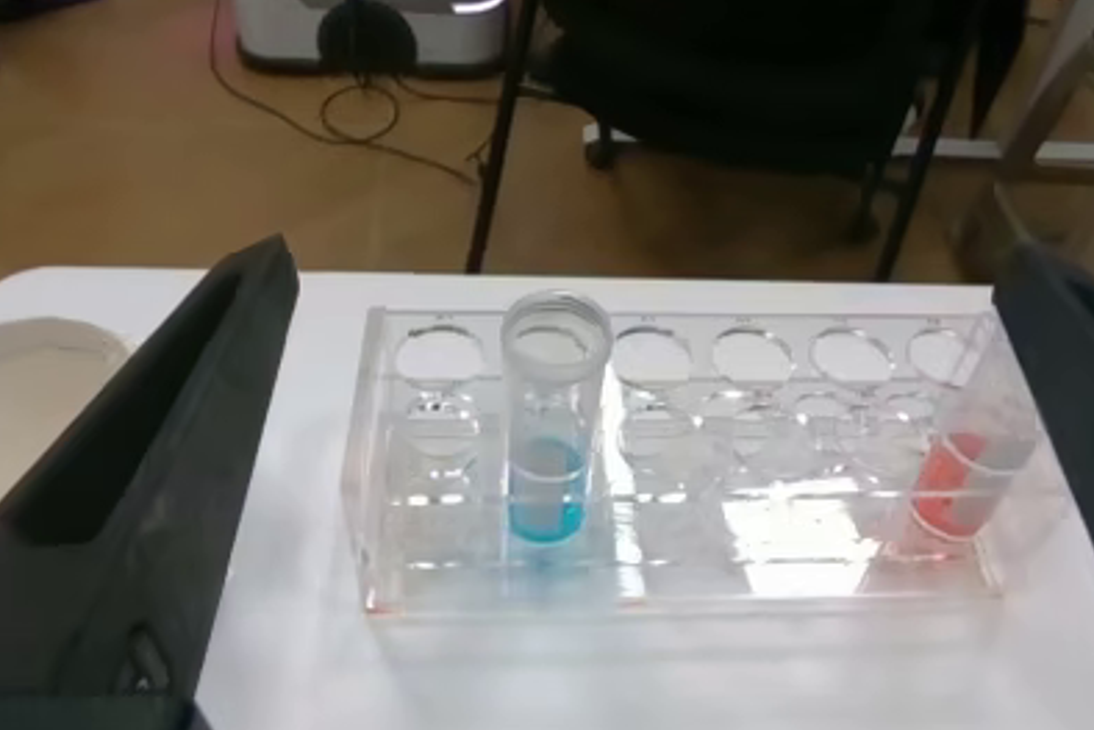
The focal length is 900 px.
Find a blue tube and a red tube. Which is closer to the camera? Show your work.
Blue tube: at (548, 426), depth ≈ 25.9 cm
Red tube: at (967, 467), depth ≈ 29.2 cm
Depths: 25.9 < 29.2
Closer to the camera: blue tube
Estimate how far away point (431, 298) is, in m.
0.42
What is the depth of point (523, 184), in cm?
168.4
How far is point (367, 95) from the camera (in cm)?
187.0
